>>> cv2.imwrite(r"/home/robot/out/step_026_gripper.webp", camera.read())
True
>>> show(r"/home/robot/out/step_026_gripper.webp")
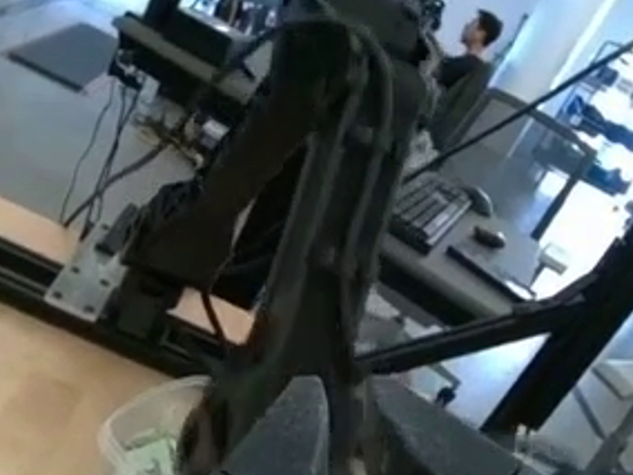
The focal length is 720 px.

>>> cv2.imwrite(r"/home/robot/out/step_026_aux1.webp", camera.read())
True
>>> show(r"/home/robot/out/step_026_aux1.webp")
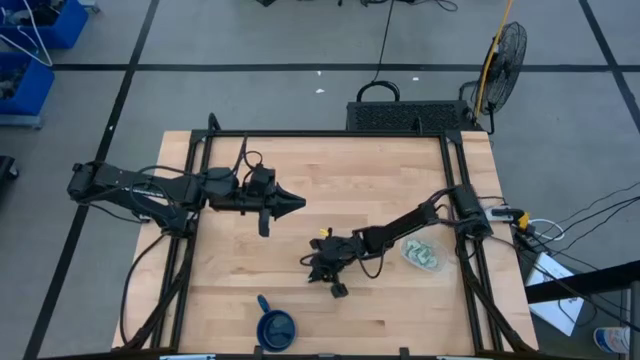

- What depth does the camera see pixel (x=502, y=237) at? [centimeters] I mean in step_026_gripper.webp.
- approx. 137.1 cm
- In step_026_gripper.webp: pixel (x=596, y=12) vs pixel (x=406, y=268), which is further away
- pixel (x=596, y=12)
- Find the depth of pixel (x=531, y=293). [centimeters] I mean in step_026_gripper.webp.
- approx. 118.3 cm
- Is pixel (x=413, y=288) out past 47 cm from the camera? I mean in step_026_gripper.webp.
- yes
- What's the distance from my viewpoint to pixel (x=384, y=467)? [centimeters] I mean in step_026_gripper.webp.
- approx. 9.0 cm
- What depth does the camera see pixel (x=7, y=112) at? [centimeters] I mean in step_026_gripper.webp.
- approx. 319.0 cm
